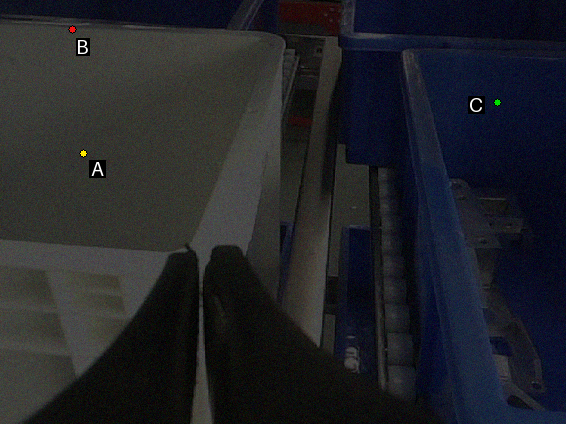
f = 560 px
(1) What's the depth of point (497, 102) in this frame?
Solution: 60 centimeters
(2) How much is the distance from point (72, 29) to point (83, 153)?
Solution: 11 centimeters
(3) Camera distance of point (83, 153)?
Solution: 52 centimeters
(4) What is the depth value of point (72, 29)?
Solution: 46 centimeters
